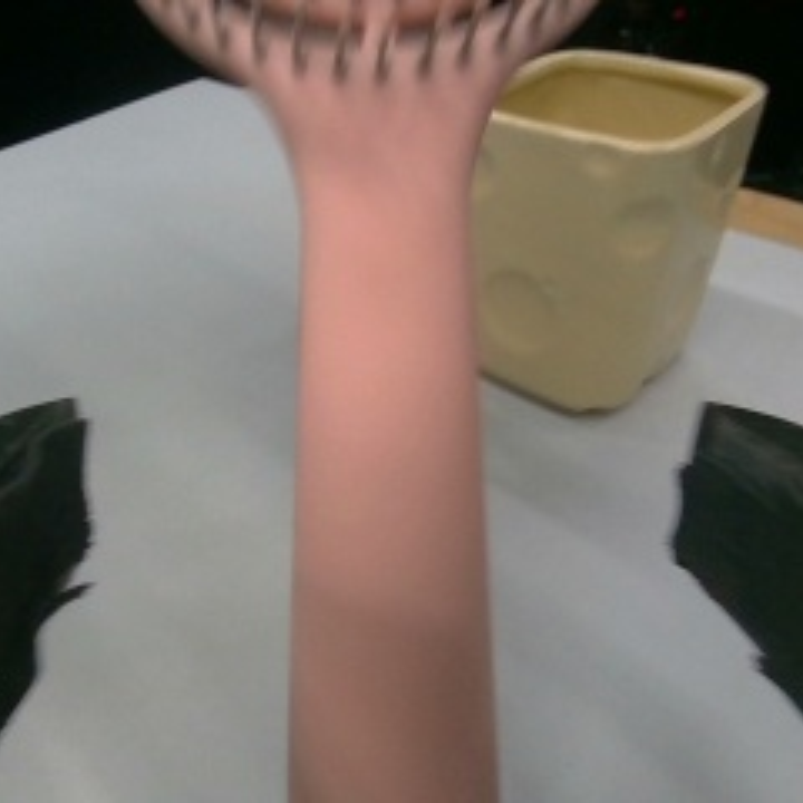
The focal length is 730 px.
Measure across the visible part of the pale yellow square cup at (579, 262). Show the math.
True span ≈ 13.2 cm
Opposite edges: (536, 401), (644, 59)
Span in the image = √((644 - 536)² + (401 - 59)²) = 359 px
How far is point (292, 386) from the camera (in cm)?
31.0
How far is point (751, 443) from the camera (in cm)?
8.0
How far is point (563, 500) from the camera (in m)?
0.251
